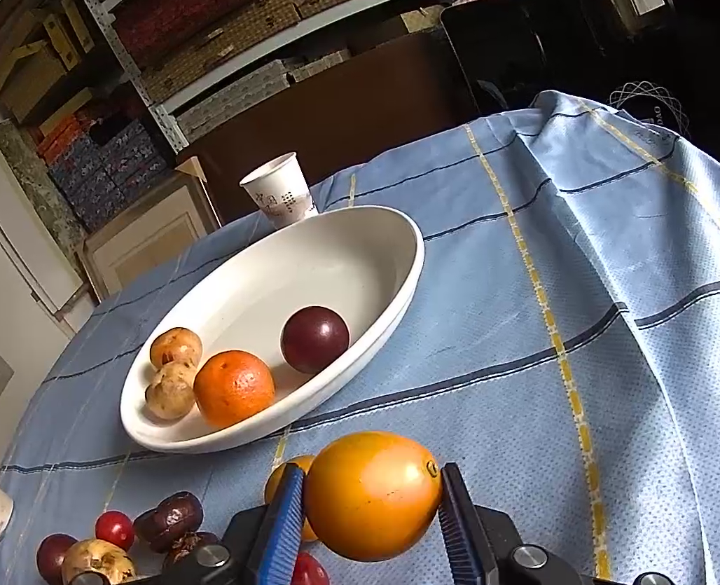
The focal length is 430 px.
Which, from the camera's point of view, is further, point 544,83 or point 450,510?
point 544,83

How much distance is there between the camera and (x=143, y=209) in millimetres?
1380

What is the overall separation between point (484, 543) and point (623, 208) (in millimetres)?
279

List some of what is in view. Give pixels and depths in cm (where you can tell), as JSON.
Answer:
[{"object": "white oval bowl", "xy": [399, 267]}, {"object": "smooth yellow-orange fruit", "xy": [375, 495], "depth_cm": 9.8}, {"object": "dark red fruit", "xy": [315, 339], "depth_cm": 23.6}, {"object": "paper cup", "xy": [280, 190], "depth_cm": 47.4}]

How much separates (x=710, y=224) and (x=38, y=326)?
176.5 cm

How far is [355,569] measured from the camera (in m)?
0.152

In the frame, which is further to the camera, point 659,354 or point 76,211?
point 76,211

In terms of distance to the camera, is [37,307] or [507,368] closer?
[507,368]

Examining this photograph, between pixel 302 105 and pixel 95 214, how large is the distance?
3.203 feet

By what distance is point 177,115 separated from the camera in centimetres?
129.9

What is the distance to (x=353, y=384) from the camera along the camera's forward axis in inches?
9.70

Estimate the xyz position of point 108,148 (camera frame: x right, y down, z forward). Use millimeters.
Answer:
(-950, -588, 1389)

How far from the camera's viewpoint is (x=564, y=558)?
11.6cm

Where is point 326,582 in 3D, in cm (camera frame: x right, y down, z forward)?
(-1.4, 11.0, 13.8)

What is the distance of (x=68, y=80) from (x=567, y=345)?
6.056 feet

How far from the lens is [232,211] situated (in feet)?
4.533

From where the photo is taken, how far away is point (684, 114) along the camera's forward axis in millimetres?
938

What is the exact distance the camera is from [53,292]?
4.493ft
